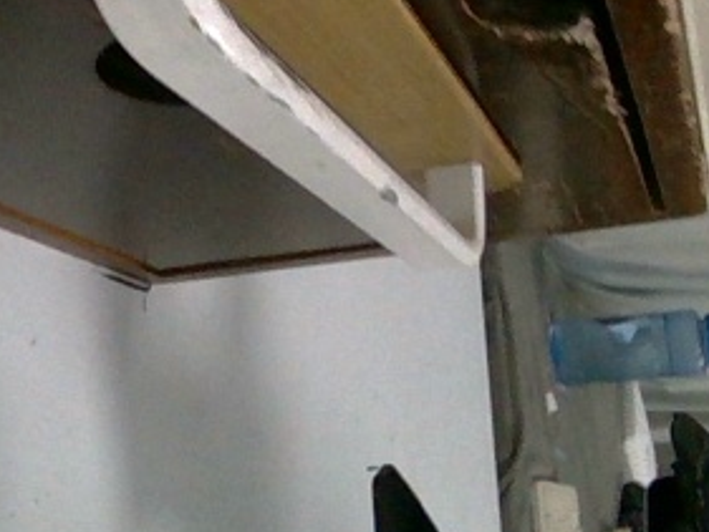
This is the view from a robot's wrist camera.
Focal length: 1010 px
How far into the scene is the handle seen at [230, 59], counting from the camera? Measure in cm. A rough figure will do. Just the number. 13
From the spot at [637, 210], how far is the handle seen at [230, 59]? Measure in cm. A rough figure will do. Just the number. 22
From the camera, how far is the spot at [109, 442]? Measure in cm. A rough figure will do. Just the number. 38
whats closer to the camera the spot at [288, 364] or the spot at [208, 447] spot at [208, 447]
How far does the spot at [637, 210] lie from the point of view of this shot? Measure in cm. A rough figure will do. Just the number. 33
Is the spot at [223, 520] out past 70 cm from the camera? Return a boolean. False
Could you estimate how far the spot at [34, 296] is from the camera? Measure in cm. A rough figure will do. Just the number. 34
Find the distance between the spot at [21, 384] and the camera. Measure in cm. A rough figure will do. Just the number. 33
